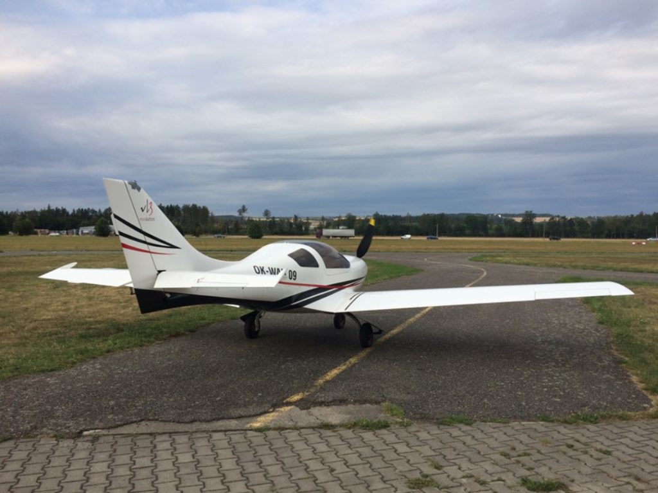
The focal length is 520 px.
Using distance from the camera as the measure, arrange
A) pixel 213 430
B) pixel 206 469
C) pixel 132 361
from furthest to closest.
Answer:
pixel 132 361 > pixel 213 430 > pixel 206 469

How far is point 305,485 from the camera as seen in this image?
13.3 ft

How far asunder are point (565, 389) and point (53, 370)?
23.4ft

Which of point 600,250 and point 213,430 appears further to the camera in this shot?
point 600,250

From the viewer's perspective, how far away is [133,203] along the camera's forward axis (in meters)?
8.18

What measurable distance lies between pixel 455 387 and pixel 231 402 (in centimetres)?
288

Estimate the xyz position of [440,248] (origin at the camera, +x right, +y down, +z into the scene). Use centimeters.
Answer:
(1513, 26, 7050)

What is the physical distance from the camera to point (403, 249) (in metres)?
61.2

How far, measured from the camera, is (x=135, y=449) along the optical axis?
4.75 m

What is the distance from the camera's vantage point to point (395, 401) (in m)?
6.16

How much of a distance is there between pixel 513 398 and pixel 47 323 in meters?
10.3

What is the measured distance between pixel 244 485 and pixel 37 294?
51.8ft

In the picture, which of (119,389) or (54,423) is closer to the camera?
(54,423)

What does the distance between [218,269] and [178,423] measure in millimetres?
3992

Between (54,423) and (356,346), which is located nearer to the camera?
(54,423)

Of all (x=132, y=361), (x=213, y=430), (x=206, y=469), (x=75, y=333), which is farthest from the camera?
(x=75, y=333)

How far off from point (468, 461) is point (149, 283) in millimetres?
5840

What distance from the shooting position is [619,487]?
13.1 feet

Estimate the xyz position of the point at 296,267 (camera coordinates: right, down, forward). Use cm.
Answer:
(-59, 38, 938)

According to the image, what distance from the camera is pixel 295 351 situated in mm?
9016

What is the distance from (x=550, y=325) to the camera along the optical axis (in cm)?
1173

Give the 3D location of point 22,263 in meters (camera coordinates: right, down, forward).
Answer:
(-19.01, 1.04, 32.19)

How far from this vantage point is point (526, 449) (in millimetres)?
4746
